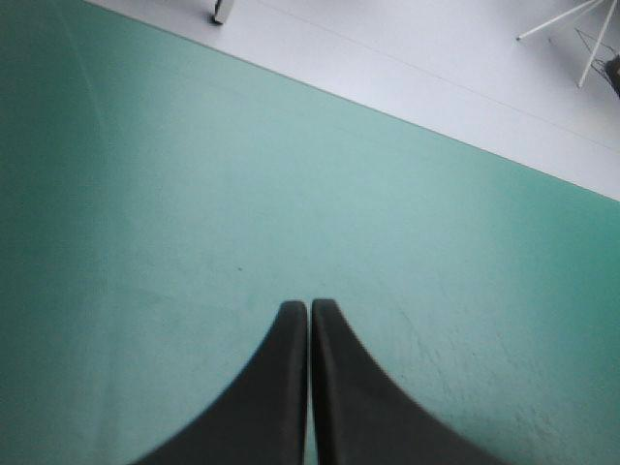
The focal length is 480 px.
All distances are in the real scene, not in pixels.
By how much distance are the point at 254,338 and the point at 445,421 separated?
15.3cm

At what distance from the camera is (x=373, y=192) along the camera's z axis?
456 mm

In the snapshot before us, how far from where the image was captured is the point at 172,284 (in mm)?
311

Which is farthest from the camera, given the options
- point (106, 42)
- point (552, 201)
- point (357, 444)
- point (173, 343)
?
point (552, 201)

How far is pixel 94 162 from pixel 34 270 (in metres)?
0.09

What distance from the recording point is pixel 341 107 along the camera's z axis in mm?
514

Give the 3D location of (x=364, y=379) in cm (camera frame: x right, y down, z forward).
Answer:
(1.0, 2.9, 8.1)

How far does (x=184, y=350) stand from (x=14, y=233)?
0.12 meters

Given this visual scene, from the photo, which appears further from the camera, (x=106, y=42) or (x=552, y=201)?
(x=552, y=201)

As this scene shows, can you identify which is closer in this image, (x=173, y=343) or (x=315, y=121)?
(x=173, y=343)

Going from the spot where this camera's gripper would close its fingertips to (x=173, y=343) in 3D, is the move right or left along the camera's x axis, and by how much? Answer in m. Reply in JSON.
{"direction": "left", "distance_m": 0.081}

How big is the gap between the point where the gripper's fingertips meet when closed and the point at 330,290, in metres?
0.25

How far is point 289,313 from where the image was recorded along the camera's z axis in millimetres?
108

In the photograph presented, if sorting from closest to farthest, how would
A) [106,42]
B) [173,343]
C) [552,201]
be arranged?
[173,343] → [106,42] → [552,201]

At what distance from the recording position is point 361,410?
7.1 centimetres

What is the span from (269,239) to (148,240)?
0.296 feet

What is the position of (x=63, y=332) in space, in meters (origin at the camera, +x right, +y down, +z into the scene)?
(-0.133, 0.068, 0.266)

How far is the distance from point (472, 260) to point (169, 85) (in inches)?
12.74

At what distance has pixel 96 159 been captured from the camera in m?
0.34

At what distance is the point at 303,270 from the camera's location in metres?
0.36

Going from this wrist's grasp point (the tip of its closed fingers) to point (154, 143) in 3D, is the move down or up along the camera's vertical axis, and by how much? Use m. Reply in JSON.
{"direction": "up", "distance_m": 0.082}

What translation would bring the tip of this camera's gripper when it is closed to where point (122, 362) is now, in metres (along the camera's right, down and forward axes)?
(-0.104, 0.055, 0.151)

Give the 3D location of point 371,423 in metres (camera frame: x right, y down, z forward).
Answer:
(0.009, 0.030, 0.067)

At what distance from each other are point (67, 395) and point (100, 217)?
0.372ft

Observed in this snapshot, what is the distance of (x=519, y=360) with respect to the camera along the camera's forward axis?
416 millimetres

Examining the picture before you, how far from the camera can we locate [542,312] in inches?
18.40

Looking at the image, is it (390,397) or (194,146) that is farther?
(194,146)
